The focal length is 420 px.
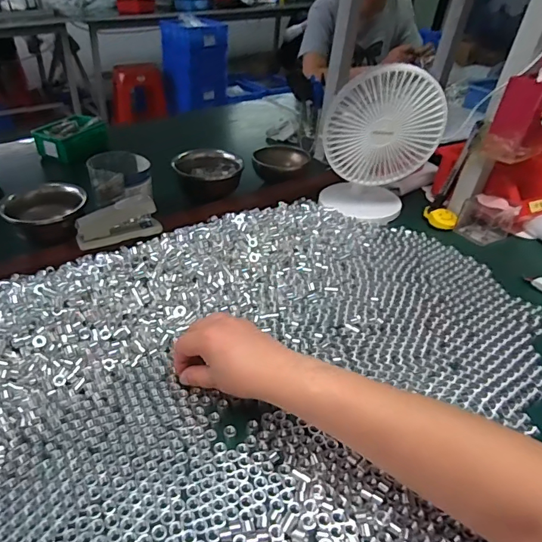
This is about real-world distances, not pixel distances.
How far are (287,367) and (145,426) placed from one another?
0.15 m

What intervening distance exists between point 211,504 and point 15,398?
0.22 meters

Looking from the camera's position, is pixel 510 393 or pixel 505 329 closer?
pixel 510 393

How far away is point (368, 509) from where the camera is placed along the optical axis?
0.33m

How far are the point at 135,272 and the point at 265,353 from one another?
227mm

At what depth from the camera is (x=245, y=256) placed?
0.59 meters

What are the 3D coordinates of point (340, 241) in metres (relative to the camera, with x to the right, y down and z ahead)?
(0.099, -0.040, 0.675)

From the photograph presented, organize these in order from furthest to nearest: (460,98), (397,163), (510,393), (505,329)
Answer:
(460,98) > (397,163) > (505,329) > (510,393)

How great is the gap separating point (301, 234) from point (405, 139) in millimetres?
200

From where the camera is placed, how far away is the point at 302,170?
32.89 inches

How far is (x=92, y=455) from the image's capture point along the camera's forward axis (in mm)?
346

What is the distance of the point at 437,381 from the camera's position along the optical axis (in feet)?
1.50

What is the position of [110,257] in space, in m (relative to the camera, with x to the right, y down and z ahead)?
(-0.207, -0.017, 0.525)

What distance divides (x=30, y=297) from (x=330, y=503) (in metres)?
0.37

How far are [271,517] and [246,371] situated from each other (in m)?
0.12

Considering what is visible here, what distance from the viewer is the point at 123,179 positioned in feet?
2.23

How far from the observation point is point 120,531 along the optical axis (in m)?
0.30

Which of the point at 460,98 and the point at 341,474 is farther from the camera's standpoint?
the point at 460,98

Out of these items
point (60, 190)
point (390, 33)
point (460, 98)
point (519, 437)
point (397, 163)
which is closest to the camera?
point (519, 437)

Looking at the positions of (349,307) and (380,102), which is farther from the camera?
(380,102)

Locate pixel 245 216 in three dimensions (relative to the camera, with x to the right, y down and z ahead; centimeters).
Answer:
(-4.2, -7.8, 65.3)

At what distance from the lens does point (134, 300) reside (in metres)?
0.49

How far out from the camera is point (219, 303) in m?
0.52
